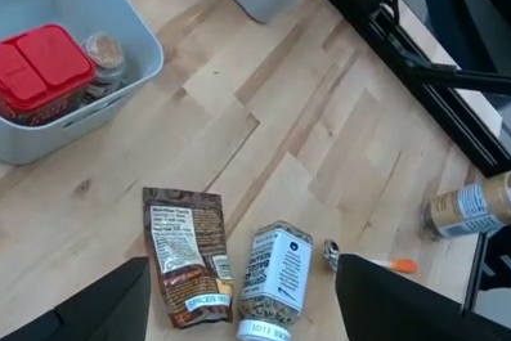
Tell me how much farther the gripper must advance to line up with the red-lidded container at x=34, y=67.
17.6 centimeters.

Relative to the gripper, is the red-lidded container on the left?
Yes.

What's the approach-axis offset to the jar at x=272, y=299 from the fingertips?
20.1 centimeters.

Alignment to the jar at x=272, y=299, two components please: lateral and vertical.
Right 4.2 centimeters; down 14.1 centimeters.

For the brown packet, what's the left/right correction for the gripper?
Left 3.0 centimeters.

